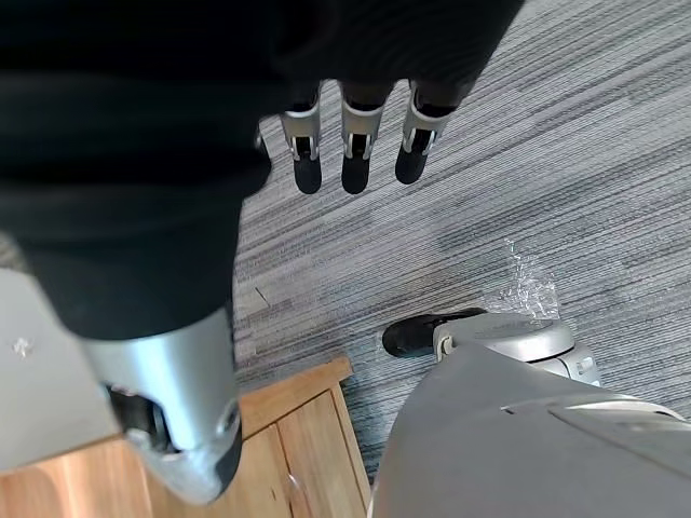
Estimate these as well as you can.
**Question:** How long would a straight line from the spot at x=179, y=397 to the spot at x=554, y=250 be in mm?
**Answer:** approx. 669 millimeters

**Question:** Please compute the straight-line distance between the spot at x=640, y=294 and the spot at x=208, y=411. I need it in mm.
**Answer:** approx. 723 millimeters

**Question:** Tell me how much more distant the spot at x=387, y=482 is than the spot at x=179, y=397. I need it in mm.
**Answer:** approx. 98 millimeters

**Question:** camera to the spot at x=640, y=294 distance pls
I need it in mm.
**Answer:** approx. 549 millimeters

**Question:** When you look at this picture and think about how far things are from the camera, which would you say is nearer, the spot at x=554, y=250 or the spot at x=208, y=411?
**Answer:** the spot at x=208, y=411

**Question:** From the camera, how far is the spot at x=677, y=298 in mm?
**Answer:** approx. 535 millimeters

